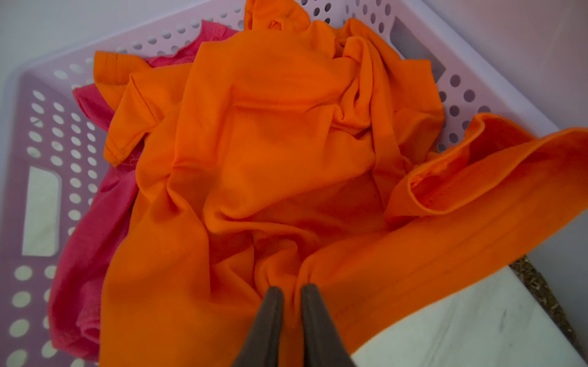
**Question:** depth of the point at (520, 142)
(A) 3.0 inches (B) 4.8 inches
**Answer:** B

**Question:** How far does the camera sit from the point at (125, 21)?
(A) 13.0 inches (B) 9.1 inches
**Answer:** B

**Question:** What depth would a depth sensor at the camera report for the point at (301, 43)?
(A) 1.4 inches (B) 0.7 inches (C) 6.5 inches (D) 3.0 inches
**Answer:** C

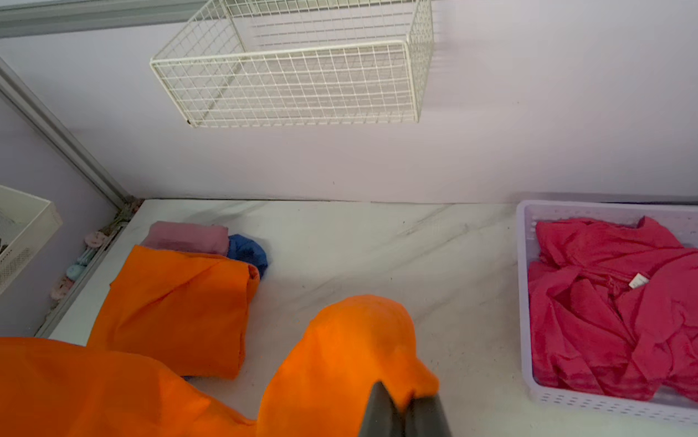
**Question:** depth of the point at (580, 239)
(A) 11.7 inches (B) 20.4 inches (C) 6.7 inches (D) 35.8 inches
**Answer:** B

**Question:** How far does the camera sit from the point at (595, 47)?
(A) 46.0 inches (B) 27.1 inches (C) 78.1 inches (D) 16.0 inches
**Answer:** D

**Question:** What depth would a depth sensor at the camera report for the point at (166, 162)?
(A) 31.7 inches (B) 21.6 inches
**Answer:** A

